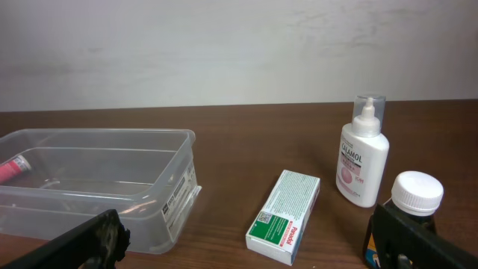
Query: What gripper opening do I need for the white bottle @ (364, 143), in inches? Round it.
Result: Approximately 2in
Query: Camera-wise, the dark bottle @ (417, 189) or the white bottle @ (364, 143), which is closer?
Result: The dark bottle
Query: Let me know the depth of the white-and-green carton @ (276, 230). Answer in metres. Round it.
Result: Approximately 0.26m
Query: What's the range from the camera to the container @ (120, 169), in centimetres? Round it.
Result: Approximately 39cm
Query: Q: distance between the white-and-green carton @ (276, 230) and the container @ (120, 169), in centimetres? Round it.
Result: Approximately 27cm
